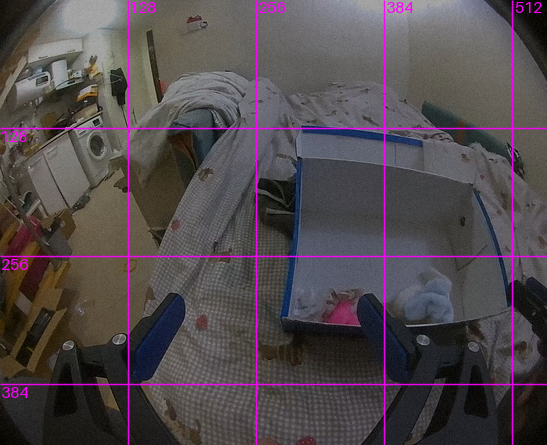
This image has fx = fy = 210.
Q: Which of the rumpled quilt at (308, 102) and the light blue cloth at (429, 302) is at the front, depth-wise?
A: The light blue cloth.
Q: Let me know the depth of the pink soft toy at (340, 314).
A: Roughly 0.240 m.
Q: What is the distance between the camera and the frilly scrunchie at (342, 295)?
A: Roughly 0.248 m.
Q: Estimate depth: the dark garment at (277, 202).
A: Roughly 0.442 m.
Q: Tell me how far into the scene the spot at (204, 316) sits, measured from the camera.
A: Roughly 0.285 m.
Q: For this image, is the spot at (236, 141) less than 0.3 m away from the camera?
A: No.
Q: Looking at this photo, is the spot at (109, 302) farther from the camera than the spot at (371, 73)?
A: No.
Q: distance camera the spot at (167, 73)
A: Roughly 1.218 m.
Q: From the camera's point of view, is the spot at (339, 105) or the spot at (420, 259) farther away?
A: The spot at (339, 105).
